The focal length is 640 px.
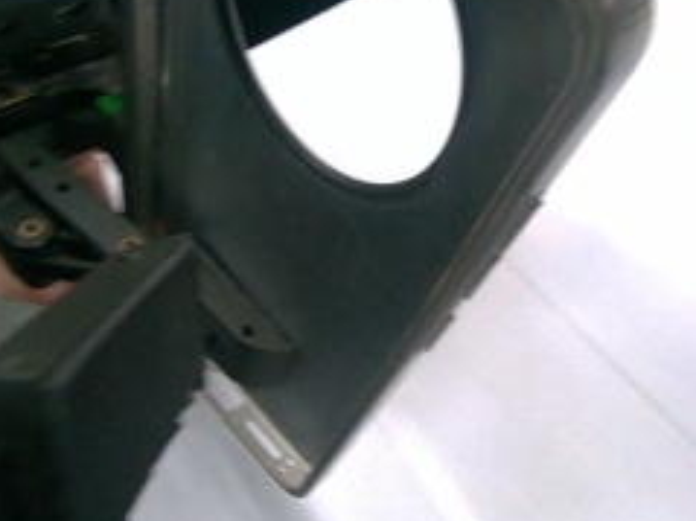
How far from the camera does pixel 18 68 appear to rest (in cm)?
16.8

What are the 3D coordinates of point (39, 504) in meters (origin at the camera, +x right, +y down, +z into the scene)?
(-0.029, 0.023, 0.063)

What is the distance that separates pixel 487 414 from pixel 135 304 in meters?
0.206

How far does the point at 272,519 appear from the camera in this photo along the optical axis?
0.259m

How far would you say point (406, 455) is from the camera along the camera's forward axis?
0.257m

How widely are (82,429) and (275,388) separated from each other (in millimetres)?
106

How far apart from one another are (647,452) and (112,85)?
0.217 metres

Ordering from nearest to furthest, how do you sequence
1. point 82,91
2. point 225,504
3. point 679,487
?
point 82,91
point 679,487
point 225,504

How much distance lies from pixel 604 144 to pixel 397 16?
0.701 ft

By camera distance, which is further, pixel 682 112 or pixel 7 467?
pixel 682 112

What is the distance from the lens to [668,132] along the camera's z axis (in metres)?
0.318

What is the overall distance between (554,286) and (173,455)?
18.6 cm

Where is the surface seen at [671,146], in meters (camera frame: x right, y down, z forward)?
(0.168, -0.059, 0.311)

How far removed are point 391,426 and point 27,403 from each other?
219 millimetres

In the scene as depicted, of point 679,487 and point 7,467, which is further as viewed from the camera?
point 679,487

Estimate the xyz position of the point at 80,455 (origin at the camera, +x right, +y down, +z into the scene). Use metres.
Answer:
(-0.025, 0.019, 0.064)

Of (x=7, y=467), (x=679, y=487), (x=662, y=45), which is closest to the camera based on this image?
(x=7, y=467)

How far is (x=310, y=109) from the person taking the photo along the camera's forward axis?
42.6 cm

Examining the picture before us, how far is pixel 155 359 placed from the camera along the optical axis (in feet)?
0.263

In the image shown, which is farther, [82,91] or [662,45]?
[662,45]

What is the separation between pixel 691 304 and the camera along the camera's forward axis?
25.5cm

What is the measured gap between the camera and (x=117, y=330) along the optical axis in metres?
0.071

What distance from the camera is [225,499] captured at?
0.889ft
